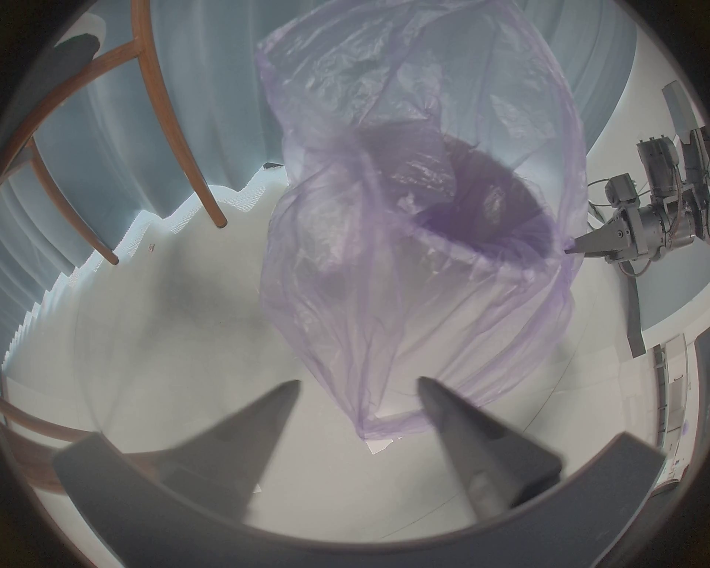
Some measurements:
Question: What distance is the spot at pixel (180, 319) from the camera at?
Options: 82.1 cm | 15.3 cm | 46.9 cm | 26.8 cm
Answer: 26.8 cm

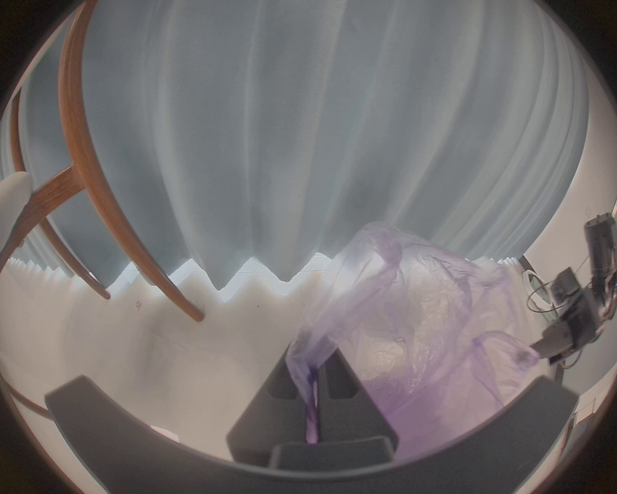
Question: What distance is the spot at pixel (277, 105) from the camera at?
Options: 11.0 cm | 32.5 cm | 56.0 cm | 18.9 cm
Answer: 18.9 cm

